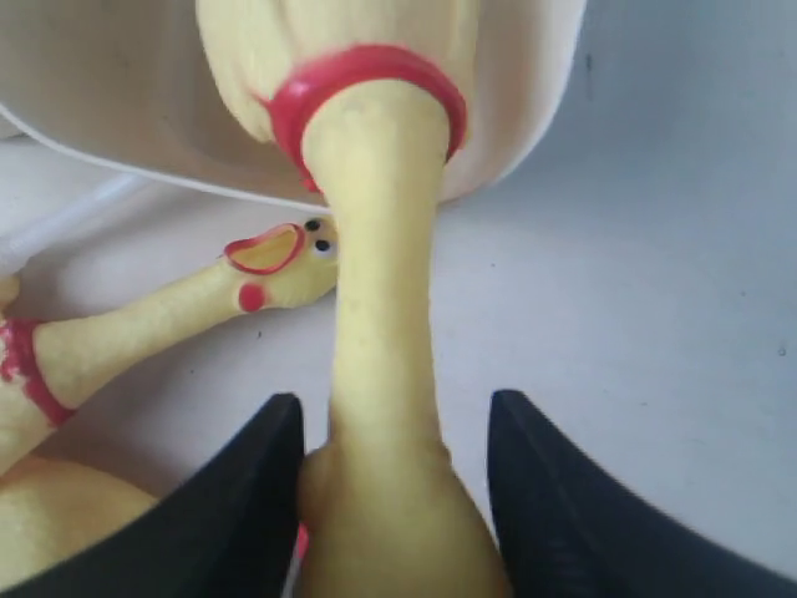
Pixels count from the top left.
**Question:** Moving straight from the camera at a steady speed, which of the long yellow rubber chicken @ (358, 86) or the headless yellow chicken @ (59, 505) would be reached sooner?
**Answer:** the long yellow rubber chicken

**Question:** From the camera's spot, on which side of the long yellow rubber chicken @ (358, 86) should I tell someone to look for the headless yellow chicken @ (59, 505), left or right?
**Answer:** left

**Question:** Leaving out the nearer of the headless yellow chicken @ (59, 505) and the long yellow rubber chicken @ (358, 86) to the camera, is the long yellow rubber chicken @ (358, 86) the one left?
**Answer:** no

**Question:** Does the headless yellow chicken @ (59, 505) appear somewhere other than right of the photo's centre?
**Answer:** yes

